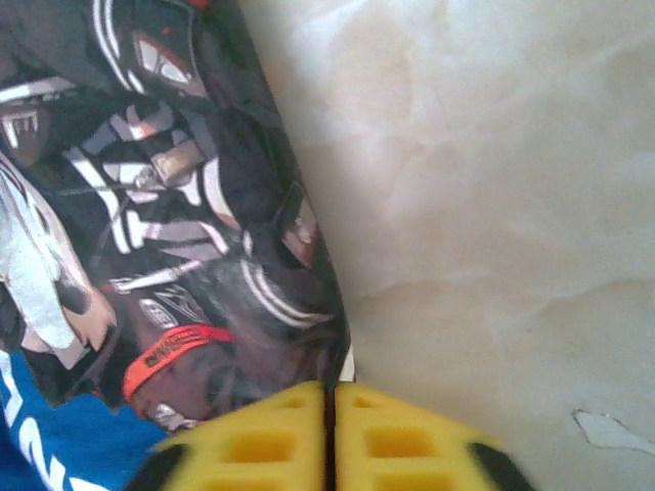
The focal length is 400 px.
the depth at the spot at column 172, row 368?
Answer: About 11.0 centimetres
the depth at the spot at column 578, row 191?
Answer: About 7.5 centimetres
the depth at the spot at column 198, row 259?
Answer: About 9.6 centimetres
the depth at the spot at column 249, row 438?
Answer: About 7.0 centimetres
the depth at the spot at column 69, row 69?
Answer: About 9.3 centimetres
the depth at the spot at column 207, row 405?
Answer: About 10.7 centimetres
